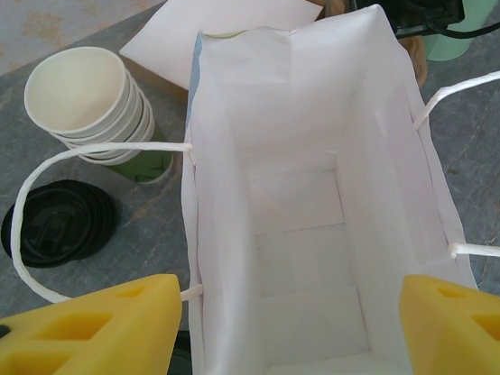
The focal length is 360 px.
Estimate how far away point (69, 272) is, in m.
0.414
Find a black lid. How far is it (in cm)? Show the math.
Pixel: (69, 214)
Edge pixels: (68, 180), (68, 260)
Size in the image = 260 − 180 = 80 px
Real size ≈ 8.8 cm
Depth = focal length × real size / size in the image = 360 × 8.8 / 80 = 39.6 cm
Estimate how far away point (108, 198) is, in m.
0.423
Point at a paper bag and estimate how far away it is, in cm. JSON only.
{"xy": [318, 201], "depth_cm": 43.1}
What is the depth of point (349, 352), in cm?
37.1
